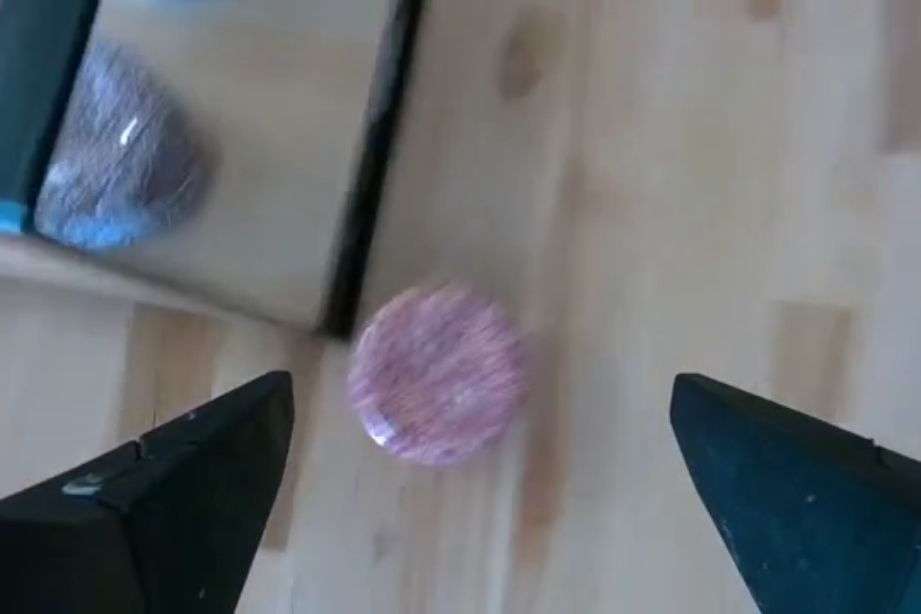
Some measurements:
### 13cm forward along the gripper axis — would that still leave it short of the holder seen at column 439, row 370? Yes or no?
No

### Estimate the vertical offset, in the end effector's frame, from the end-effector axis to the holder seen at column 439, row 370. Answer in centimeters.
It's 3.1cm down in the gripper's frame.

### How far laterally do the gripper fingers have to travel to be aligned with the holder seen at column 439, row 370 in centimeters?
0.9cm to the left, more or less.

